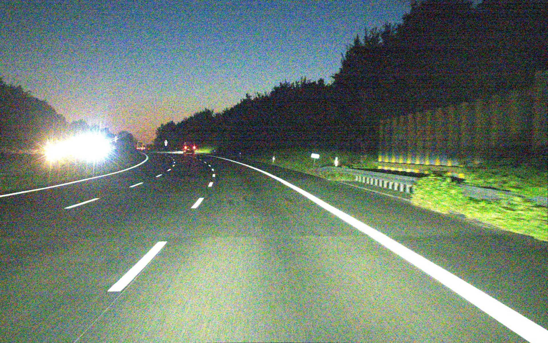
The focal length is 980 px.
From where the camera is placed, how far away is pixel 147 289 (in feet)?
36.5

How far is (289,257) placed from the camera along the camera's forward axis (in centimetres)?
1456

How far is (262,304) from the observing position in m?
10.1

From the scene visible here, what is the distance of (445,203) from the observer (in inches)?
1019

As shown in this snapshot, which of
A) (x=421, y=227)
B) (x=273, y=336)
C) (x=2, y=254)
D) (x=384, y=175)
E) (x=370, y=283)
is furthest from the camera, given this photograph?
(x=384, y=175)

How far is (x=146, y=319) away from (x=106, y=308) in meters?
0.78

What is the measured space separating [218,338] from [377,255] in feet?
23.5

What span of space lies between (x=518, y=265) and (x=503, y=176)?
9364mm

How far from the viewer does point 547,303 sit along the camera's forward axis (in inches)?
400

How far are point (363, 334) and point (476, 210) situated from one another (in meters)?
15.1

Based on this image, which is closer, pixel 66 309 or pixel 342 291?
pixel 66 309

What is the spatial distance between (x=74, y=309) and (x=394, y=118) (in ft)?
160

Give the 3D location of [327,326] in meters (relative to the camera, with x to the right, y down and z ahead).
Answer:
(0.49, 1.40, 8.72)

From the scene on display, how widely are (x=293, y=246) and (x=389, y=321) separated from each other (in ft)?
24.2

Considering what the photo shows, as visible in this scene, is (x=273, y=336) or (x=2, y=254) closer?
(x=273, y=336)

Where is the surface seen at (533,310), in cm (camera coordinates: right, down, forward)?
(258, 140, 966)

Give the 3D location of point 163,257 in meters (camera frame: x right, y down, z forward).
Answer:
(-1.64, 1.33, 14.77)

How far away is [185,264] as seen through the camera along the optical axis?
45.2 ft

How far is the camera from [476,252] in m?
15.5

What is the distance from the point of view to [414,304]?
1021 cm

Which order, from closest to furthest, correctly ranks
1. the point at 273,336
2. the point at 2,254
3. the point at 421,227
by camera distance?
the point at 273,336
the point at 2,254
the point at 421,227

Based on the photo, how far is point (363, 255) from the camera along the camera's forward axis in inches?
590
